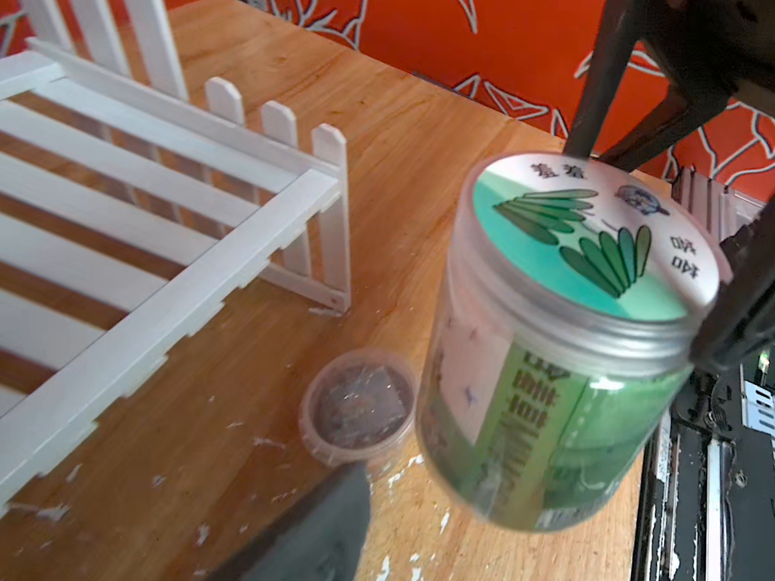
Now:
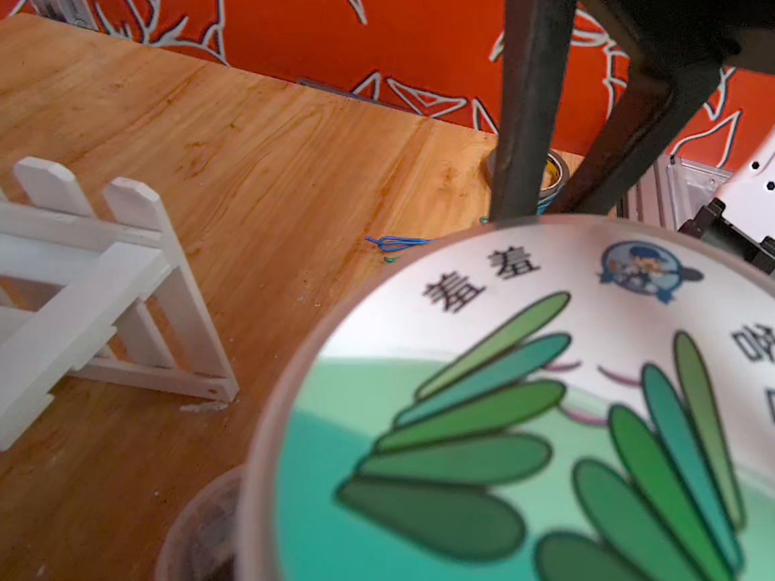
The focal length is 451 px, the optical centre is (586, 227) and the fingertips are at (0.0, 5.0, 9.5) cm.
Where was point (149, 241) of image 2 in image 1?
[331, 172]
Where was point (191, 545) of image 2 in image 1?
[321, 399]
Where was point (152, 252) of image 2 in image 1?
[332, 180]
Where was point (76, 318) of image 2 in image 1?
[286, 214]
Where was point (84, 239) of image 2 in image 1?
[291, 164]
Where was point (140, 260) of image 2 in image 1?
[325, 183]
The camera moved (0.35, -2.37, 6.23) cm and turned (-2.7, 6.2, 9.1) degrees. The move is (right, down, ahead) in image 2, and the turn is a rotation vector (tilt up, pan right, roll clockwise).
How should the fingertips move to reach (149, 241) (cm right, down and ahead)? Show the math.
In image 1: (331, 172)
Lens distortion: small
Corrected for the turn = (331, 172) rotated by (2.7, -6.2, -9.1) degrees = (253, 194)
Disparity in x = 253 − 149 = 104 px
Pixels from centre = 253 − 586 = -333 px
Depth = (focal length × move right − pixels from centre × move ahead) / disparity = (451 × 0.35 − (-333) × 6.23) / 104 = (157.85 − (-2074.59)) / 104 = 2232.44 / 104 = 21.5 cm
Right of the camera = (x − centre x) × depth / focal length = (149 − 586) × 21.5 / 451 = -20.8 cm
Down from the camera = (y − centre y) × depth / focal length = (241 − 227) × 21.5 / 451 = 0.7 cm
Offset = (right, down, depth) − fingertips = (-20.8, 0.7, 21.5) − (0.0, 5.0, 9.5) = (-20.8, -4.3, 12.0) cm
Would the fingertips close on that exact spot? no
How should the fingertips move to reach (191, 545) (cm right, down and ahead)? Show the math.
In image 1: (321, 399)
Lens distortion: small
Corrected for the turn = (321, 399) rotated by (2.7, -6.2, -9.1) degrees = (288, 431)
Disparity in y = 431 − 545 = -114 px
Pixels from centre = 431 − 227 = 204 px
Depth = (focal length × move down − pixels from centre × move ahead) / disparity = (451 × (-2.37) − 204 × 6.23) / (-114) = (-1068.87 − 1270.92) / (-114) = -2339.79 / (-114) = 20.5 cm
Right of the camera ≈ -18.0 cm
Down from the camera ≈ 13.6 cm
Offset = (right, down, depth) − fingertips = (-18.0, 13.6, 20.5) − (0.0, 5.0, 9.5) = (-18.0, 8.6, 11.0) cm
Would the fingertips close on that exact spot? no
